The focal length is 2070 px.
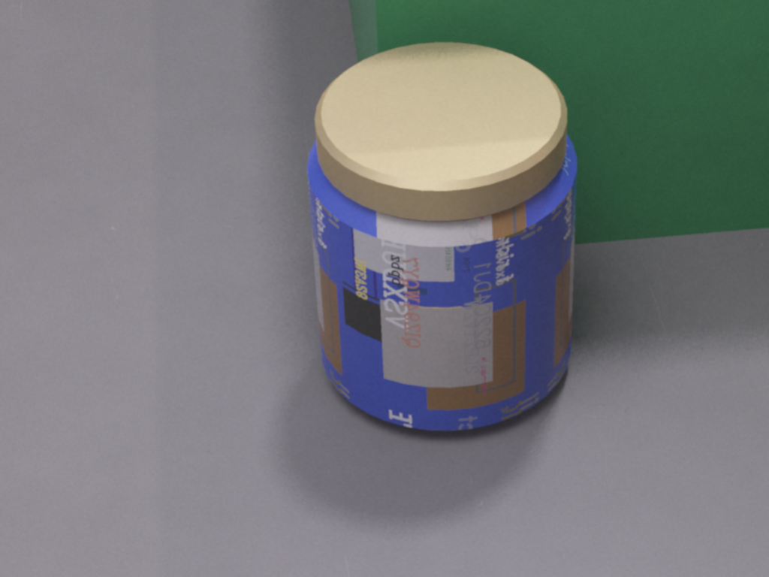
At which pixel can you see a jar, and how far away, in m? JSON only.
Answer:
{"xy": [443, 235], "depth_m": 0.601}

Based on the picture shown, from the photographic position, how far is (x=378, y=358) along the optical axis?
2.089 ft

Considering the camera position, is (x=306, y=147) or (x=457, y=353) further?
(x=306, y=147)

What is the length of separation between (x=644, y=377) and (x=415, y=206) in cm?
12.0

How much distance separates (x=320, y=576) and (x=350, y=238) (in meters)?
0.10

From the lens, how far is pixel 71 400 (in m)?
0.67

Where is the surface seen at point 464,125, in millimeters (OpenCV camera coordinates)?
(24, -48, 613)

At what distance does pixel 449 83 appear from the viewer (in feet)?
2.06

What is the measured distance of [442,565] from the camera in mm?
613

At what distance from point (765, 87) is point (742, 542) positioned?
0.16 metres

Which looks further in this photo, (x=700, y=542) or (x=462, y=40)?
(x=462, y=40)

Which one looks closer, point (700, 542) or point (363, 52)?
point (700, 542)

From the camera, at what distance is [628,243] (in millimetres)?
726

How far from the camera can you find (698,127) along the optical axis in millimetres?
699

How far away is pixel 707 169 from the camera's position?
2.331 ft

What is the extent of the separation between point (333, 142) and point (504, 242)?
0.06 metres

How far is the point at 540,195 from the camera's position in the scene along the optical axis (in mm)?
611

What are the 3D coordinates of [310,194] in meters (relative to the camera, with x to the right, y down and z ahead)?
(-0.023, -0.028, 0.630)
